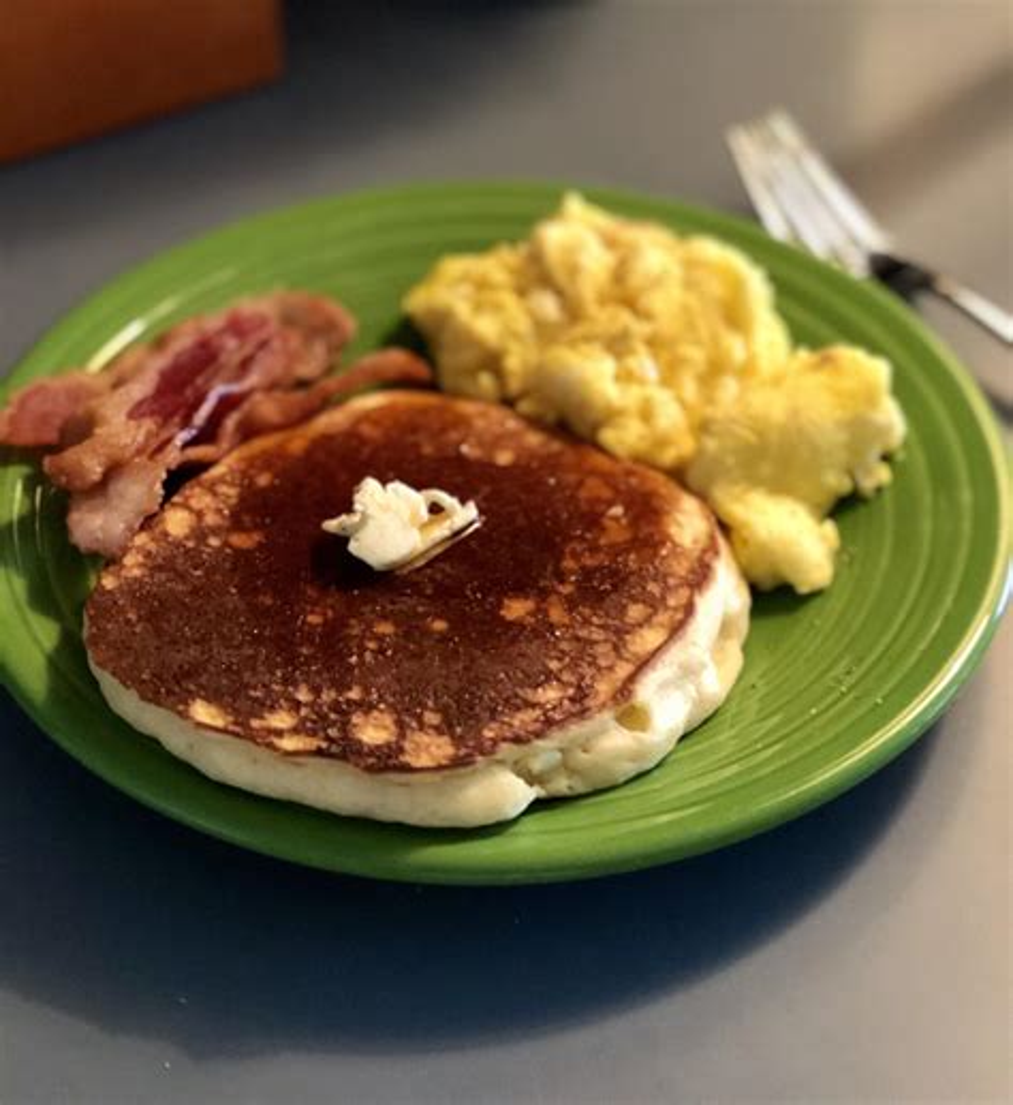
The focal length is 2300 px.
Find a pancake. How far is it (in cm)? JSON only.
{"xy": [426, 642], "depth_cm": 52.7}
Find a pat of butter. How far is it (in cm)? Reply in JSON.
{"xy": [398, 522], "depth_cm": 53.9}
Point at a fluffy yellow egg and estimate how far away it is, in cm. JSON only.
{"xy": [672, 375], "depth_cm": 59.9}
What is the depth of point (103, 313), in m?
0.633
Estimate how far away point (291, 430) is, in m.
0.595
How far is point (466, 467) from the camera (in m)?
0.579
